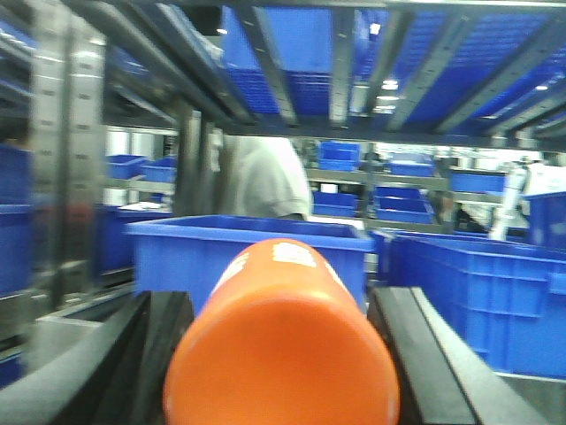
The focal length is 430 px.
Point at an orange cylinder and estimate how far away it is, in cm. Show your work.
Pixel: (283, 346)
Endpoints: (187, 331), (376, 331)
Span in pixels = 376 − 187 = 189 px
Real span ≈ 3.8 cm
Distance = focal length × real span / span in pixels = 430 × 3.8 / 189 = 8.6 cm
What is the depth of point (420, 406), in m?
0.073
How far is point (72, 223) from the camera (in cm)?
71.4
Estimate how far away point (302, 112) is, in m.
1.188
